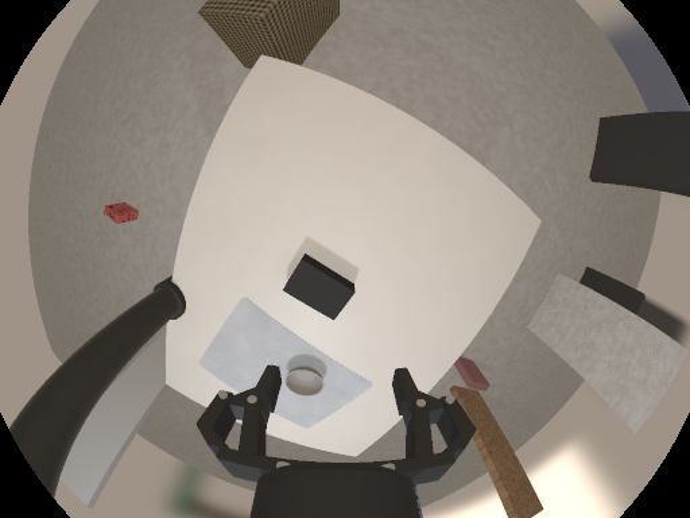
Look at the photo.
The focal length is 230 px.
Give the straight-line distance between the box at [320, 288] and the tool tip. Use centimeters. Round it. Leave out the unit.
27
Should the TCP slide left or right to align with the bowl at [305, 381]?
left
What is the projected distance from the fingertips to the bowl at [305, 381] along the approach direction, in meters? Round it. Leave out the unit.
0.29
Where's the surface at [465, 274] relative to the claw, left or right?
right
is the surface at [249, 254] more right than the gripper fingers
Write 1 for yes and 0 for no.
0
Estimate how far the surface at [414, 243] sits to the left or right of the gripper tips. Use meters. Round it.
right: 0.13
